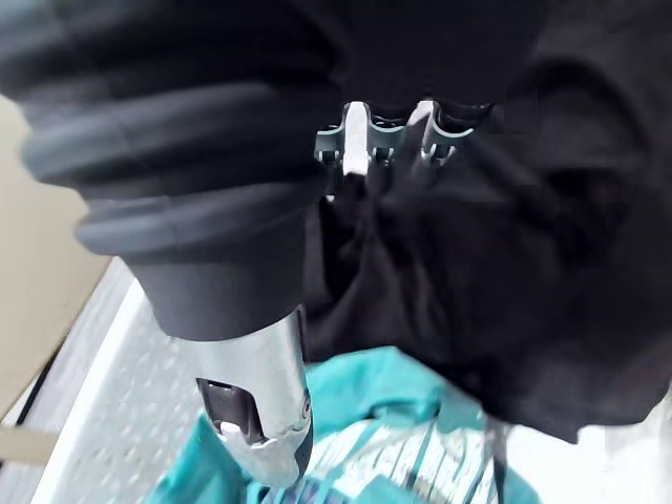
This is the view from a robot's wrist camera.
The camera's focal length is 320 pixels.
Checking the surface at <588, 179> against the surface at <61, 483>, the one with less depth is the surface at <61, 483>.
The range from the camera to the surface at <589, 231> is 17.3cm.
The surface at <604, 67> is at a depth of 16.8cm.
